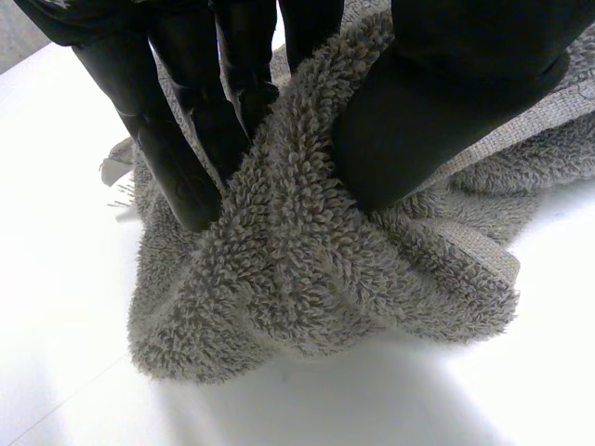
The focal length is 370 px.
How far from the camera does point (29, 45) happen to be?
1.692 ft

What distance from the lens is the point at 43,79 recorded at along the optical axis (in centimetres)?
47.5

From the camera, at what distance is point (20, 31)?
503 millimetres
